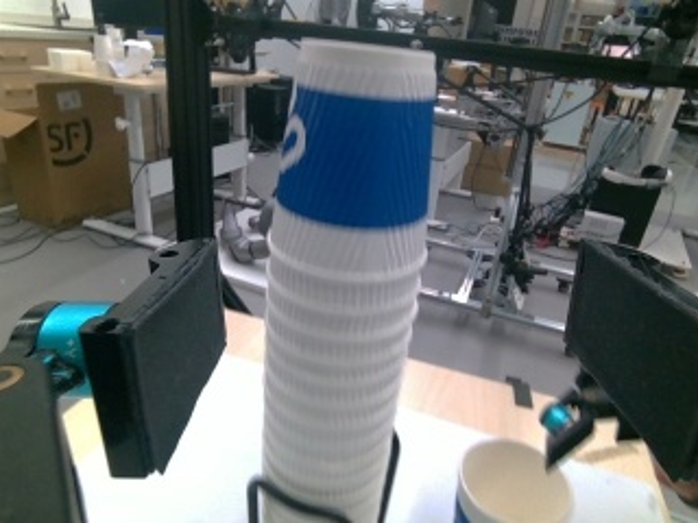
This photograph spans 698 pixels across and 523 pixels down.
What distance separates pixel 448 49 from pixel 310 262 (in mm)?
864

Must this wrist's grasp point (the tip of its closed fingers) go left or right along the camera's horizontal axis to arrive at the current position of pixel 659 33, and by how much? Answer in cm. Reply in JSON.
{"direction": "right", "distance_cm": 51.8}

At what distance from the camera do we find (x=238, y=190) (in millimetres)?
2795

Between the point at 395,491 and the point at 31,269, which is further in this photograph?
the point at 31,269

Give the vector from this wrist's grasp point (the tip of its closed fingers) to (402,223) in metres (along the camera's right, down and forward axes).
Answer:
(0.012, -0.023, 0.086)

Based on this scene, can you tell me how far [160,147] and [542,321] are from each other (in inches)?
73.41

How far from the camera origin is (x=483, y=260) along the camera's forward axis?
2290 millimetres

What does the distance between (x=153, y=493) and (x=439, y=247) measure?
86.09 inches

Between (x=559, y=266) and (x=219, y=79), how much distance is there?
1.928 m

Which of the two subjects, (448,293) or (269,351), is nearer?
(269,351)

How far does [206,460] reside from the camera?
433mm

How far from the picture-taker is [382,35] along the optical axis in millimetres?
966

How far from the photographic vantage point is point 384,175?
186 millimetres

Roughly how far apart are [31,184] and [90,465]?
2.249 meters

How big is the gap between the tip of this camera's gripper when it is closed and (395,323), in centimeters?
11.1

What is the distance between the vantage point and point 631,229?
253.1 cm

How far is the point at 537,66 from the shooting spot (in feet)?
2.891

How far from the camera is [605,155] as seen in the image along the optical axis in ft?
8.791

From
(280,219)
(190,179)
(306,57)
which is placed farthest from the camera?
(190,179)

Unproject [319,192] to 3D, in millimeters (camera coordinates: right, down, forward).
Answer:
(-12, -28, 191)

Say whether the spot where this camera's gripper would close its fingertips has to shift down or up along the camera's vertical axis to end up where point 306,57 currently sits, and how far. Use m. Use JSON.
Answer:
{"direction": "up", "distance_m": 0.086}

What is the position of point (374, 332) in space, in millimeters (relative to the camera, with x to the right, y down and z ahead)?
(11, 32, 217)

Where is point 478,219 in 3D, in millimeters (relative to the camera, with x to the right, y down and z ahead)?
(815, -268, 2967)

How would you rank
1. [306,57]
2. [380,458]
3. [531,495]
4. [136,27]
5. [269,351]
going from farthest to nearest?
[136,27], [531,495], [380,458], [269,351], [306,57]

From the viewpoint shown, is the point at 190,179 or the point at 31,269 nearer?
the point at 190,179

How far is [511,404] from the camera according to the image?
55.9 centimetres

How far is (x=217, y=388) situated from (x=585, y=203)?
272.3 centimetres
